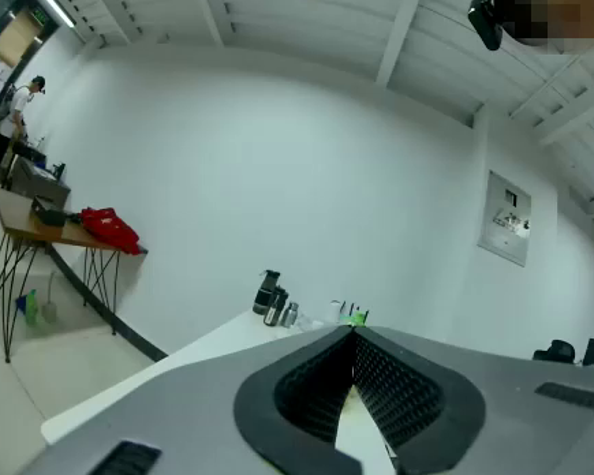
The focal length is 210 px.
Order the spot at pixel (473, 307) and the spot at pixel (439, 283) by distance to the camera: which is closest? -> the spot at pixel (473, 307)
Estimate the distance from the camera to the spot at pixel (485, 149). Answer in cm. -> 103.1 cm
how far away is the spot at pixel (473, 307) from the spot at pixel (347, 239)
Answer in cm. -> 91.8 cm
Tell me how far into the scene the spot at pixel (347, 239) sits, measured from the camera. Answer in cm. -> 129.0 cm
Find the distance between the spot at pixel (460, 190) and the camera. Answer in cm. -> 119.6 cm
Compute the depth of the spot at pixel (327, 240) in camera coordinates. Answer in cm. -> 130.9 cm
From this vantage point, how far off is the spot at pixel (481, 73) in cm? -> 89.3 cm
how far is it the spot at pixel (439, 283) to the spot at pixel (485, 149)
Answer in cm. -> 107.7 cm
